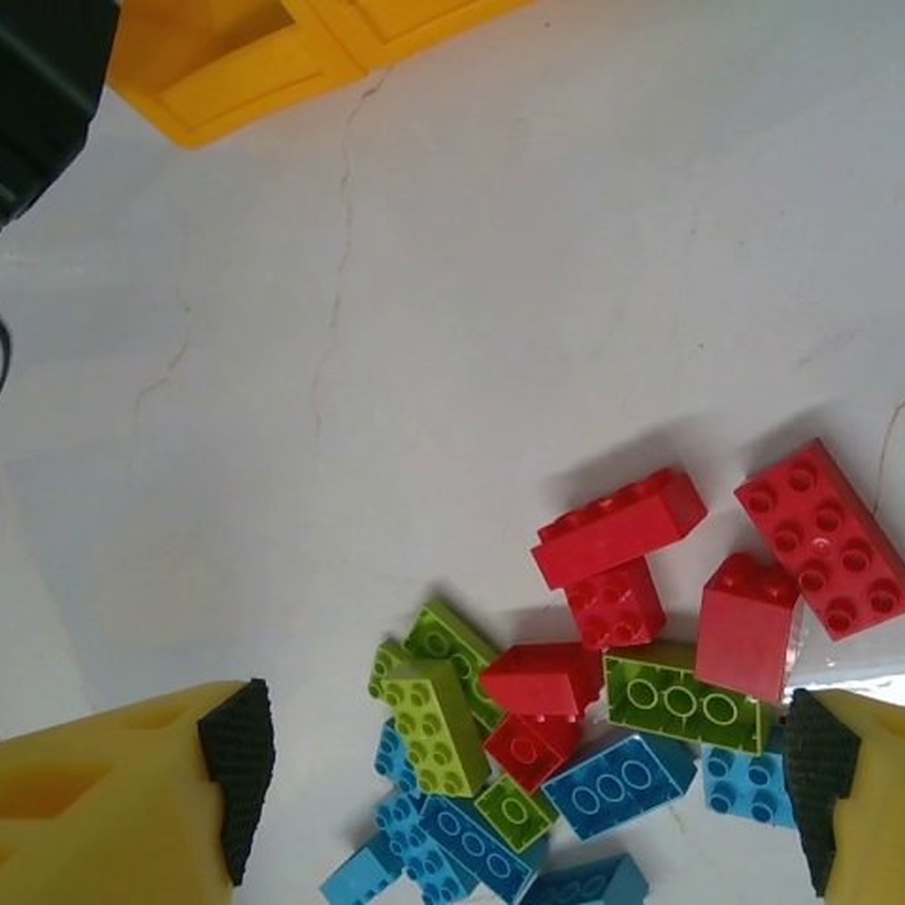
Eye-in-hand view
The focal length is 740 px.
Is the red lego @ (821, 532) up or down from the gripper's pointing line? down
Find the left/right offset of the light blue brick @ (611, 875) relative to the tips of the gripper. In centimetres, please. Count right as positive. 4.0
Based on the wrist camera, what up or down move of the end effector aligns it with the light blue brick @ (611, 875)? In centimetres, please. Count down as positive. 25.6
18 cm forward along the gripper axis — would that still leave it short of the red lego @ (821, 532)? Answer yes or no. no
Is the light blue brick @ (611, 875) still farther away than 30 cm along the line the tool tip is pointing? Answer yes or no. no
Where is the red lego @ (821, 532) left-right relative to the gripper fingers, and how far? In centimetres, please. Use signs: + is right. 10.1
